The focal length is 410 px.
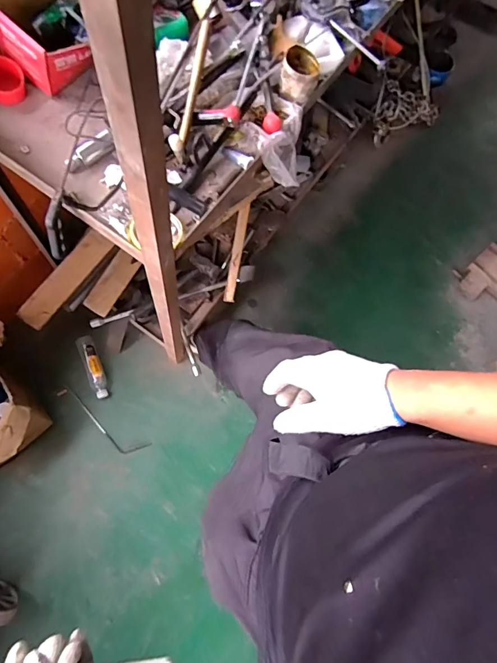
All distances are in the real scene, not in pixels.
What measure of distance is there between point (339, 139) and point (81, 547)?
5.283ft

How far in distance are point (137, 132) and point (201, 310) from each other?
97.2 centimetres

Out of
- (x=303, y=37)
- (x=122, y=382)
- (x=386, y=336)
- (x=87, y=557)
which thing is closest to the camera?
(x=303, y=37)

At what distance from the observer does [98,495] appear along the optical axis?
4.119ft

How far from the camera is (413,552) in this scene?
24.9 cm

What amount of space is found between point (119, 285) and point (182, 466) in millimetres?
602

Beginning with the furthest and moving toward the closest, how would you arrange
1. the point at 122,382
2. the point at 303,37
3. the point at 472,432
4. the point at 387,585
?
the point at 122,382
the point at 303,37
the point at 472,432
the point at 387,585

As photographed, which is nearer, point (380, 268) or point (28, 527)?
point (28, 527)

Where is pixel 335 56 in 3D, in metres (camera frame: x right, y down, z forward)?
(0.184, -0.582, 0.870)

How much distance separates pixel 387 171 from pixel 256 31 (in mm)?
1067

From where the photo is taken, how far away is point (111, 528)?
1.214 metres

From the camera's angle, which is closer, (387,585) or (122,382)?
(387,585)

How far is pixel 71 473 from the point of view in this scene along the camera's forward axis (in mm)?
1276

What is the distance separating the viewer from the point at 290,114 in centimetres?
81.9

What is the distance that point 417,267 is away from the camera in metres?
1.589

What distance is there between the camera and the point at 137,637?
1.157m

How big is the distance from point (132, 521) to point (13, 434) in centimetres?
42.8

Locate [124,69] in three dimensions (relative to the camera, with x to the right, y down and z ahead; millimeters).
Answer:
(-102, -215, 337)

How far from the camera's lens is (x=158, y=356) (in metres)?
1.394

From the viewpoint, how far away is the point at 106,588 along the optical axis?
3.846 feet

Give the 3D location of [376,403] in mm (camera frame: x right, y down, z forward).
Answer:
(132, 74, 422)

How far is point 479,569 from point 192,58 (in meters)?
0.901
